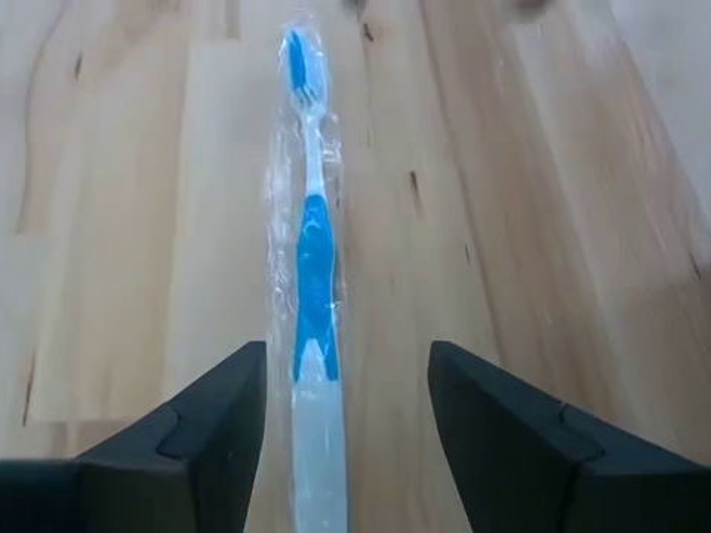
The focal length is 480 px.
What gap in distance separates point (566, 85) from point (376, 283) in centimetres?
11.2

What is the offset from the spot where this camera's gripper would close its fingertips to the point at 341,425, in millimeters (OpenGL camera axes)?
(-4, -24, -22)

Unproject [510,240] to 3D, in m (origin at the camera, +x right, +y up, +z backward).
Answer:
(0.049, 0.008, -0.160)

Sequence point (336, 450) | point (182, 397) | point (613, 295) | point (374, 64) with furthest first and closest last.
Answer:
1. point (374, 64)
2. point (613, 295)
3. point (336, 450)
4. point (182, 397)

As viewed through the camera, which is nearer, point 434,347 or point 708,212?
point 434,347

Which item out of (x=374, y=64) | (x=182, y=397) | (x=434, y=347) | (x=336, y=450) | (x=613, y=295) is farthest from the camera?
(x=374, y=64)

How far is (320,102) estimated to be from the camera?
0.180 metres

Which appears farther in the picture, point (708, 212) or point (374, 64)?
point (374, 64)

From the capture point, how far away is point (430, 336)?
0.144 meters

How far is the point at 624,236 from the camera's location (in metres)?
0.163

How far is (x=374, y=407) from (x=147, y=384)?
0.065 meters

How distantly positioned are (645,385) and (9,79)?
24.8 centimetres

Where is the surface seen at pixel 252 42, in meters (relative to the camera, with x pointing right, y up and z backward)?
(-0.042, 0.092, -0.193)

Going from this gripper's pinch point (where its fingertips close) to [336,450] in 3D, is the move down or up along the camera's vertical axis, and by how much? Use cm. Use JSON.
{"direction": "down", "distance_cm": 3.0}

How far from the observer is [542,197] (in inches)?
6.59

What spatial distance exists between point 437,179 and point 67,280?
12.7cm

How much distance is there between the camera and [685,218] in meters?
0.167

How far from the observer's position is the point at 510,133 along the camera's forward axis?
0.179m

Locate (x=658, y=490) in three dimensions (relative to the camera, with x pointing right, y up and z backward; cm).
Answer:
(2.9, -2.2, -4.9)

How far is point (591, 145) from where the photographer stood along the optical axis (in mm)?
178

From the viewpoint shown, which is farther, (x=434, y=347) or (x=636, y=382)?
(x=636, y=382)

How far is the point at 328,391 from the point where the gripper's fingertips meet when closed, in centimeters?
3.0

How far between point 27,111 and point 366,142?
0.130 metres

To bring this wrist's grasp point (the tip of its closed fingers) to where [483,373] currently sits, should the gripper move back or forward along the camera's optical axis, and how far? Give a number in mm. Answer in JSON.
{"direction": "back", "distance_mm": 21}

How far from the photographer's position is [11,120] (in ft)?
0.558

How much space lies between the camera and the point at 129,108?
6.89 inches

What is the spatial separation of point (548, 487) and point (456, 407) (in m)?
0.028
